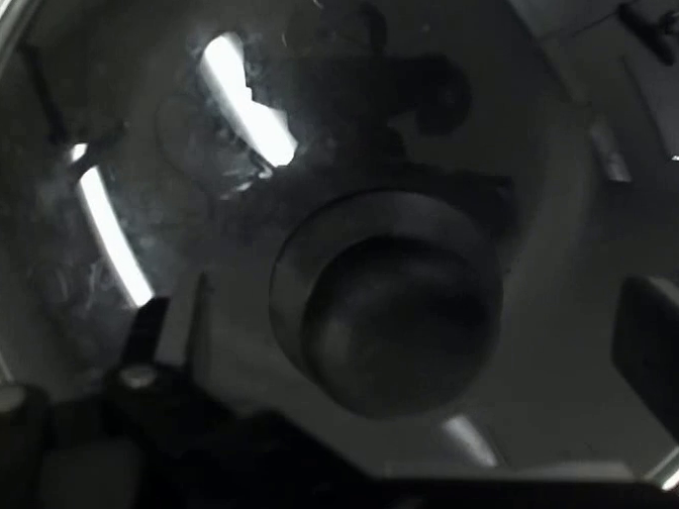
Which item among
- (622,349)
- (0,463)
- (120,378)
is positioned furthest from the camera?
(622,349)

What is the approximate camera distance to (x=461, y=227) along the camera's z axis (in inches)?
6.50

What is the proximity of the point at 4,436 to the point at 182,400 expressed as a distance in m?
0.025

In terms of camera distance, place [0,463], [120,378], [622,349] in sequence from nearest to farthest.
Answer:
1. [0,463]
2. [120,378]
3. [622,349]

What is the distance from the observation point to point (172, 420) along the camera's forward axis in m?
0.104

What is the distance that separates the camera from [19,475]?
0.091 metres

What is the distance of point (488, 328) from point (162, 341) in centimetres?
7.0

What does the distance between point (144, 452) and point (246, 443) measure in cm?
2.1

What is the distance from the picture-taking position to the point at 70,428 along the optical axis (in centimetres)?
10.8

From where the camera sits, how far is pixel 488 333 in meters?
0.160

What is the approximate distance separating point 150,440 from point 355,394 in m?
0.060

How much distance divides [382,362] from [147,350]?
0.050 meters

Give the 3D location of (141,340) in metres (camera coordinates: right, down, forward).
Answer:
(-0.035, 0.015, 0.128)

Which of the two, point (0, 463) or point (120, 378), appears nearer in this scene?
point (0, 463)

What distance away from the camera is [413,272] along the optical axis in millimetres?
154

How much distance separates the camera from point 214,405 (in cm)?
10.9

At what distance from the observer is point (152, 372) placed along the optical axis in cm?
11.3

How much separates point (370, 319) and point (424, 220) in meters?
0.026

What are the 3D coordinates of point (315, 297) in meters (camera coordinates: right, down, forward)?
(-0.005, 0.009, 0.152)

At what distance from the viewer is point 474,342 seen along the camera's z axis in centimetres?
15.8

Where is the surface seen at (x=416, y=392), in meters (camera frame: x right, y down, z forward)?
(0.016, 0.028, 0.156)
